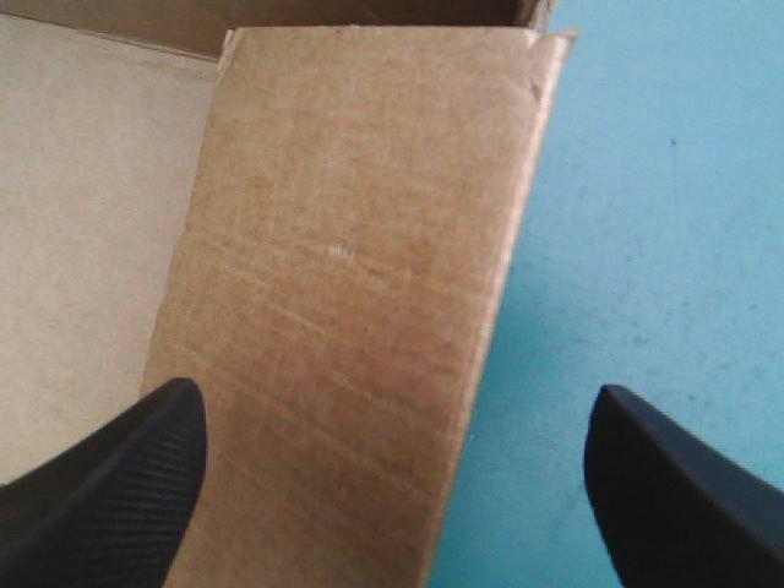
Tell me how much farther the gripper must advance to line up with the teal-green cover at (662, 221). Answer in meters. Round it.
0.10 meters.

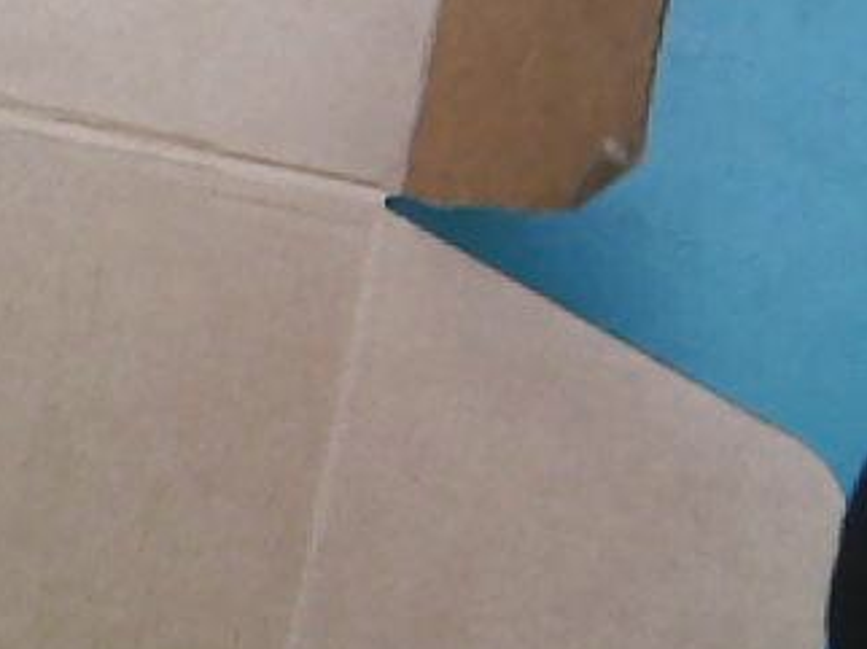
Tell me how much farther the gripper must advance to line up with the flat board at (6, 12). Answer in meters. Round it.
0.15 meters.

